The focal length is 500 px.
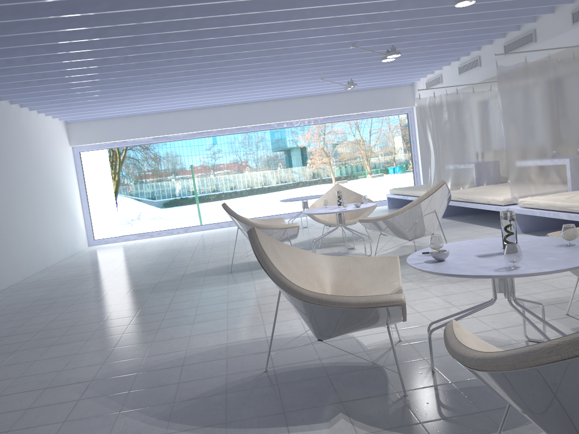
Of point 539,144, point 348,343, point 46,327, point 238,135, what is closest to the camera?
point 348,343

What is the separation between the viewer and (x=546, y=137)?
5.57m

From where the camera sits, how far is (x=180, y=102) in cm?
922

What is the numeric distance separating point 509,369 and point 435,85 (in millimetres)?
8936

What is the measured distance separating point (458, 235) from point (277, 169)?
6.64 m

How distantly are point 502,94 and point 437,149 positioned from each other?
2273mm

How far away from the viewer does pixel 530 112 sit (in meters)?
5.52

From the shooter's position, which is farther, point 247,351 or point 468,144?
point 468,144

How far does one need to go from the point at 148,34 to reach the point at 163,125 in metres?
5.31

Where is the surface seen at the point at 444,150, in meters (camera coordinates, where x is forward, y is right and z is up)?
(7.74, 2.39, 1.03)

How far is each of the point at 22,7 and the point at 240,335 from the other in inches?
121

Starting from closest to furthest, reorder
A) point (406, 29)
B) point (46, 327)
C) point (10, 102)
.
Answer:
point (46, 327)
point (406, 29)
point (10, 102)

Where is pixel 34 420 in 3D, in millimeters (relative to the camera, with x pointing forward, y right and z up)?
(2375, -1209, -965)

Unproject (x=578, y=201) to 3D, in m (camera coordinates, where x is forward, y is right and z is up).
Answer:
(4.62, 2.66, 0.14)

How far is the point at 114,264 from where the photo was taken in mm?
7171

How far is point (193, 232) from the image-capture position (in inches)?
403

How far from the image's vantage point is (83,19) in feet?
14.2

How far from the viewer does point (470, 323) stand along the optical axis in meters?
2.93

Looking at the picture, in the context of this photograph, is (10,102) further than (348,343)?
Yes

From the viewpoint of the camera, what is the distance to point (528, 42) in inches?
254

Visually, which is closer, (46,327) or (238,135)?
(46,327)

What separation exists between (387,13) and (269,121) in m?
5.04

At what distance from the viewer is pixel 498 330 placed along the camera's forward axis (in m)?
2.76
